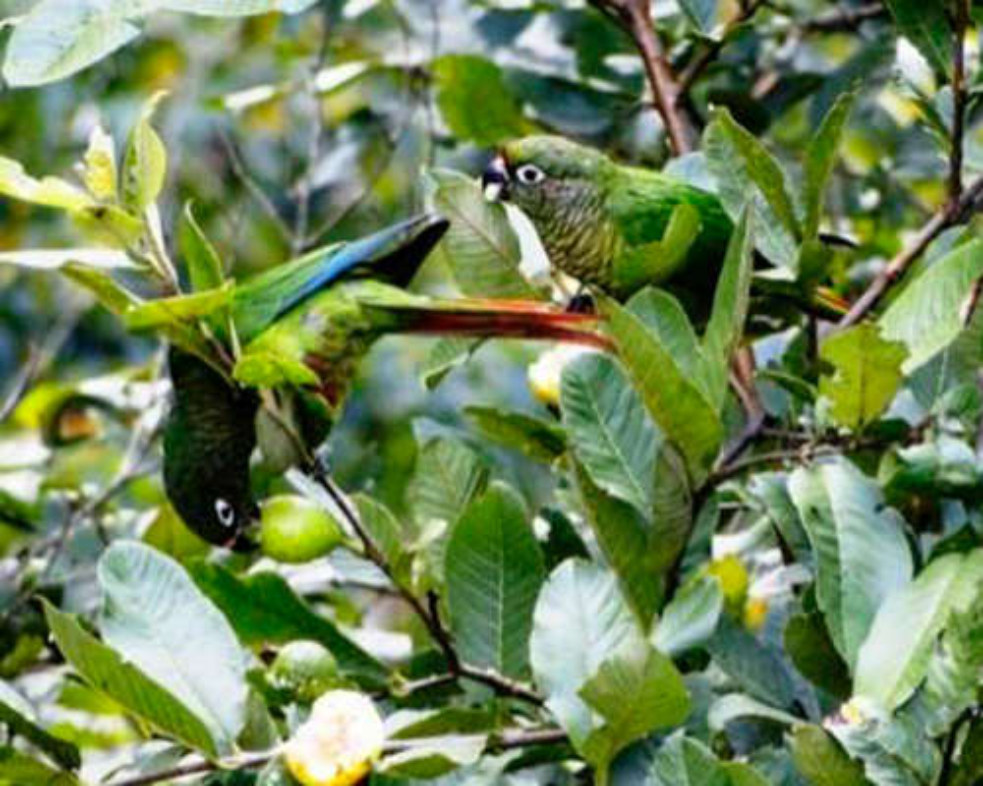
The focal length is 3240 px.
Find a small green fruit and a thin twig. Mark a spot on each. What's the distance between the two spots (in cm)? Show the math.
Small green fruit: pixel (297, 529), depth ≈ 152.2 cm
Thin twig: pixel (419, 606), depth ≈ 149.6 cm
Offset in the image plane ≈ 6.7 cm
Depth offset = 152.2 - 149.6 = 2.6 cm
Total distance = sqrt(offset in the image plane^2 + depth offset^2) = sqrt(6.7^2 + 2.6^2) = 7.2 cm
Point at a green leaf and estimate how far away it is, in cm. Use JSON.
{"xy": [850, 549], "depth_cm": 140.5}
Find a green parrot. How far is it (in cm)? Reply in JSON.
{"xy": [313, 364], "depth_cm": 172.1}
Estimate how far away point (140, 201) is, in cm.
144.5
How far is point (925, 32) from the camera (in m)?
1.534
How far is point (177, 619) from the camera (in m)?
1.423
